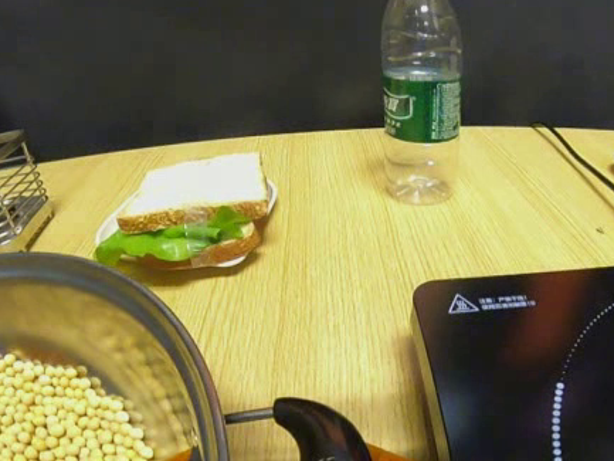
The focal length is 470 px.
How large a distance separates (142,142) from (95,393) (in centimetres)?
53.5

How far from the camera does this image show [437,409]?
0.150 metres

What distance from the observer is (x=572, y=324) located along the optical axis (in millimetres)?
173

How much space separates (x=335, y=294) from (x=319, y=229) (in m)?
0.085

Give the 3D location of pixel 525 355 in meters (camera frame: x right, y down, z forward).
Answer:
(0.089, 0.055, 0.163)

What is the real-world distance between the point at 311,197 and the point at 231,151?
16.5 cm

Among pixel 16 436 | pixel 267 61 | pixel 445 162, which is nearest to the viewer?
pixel 16 436

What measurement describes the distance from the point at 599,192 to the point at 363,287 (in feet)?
0.903

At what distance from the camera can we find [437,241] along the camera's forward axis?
0.326 meters

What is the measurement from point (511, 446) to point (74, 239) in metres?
0.374

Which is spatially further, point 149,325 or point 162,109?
point 162,109

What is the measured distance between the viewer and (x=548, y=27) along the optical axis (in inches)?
20.78

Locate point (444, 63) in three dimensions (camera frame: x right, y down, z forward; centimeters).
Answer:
(10.7, -14.7, 31.9)

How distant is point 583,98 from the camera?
1.918 feet

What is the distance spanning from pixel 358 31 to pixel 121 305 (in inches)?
20.92

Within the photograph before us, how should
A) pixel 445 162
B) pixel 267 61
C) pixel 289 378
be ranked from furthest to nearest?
pixel 267 61 → pixel 445 162 → pixel 289 378

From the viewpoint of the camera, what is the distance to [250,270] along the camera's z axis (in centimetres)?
31.4

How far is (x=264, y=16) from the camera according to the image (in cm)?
53.8

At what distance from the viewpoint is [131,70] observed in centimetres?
57.2

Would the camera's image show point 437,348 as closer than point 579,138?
Yes

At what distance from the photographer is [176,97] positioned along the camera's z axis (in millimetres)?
603

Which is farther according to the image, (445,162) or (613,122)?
(613,122)

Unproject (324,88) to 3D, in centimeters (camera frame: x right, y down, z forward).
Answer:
(2.6, -22.3, 60.5)
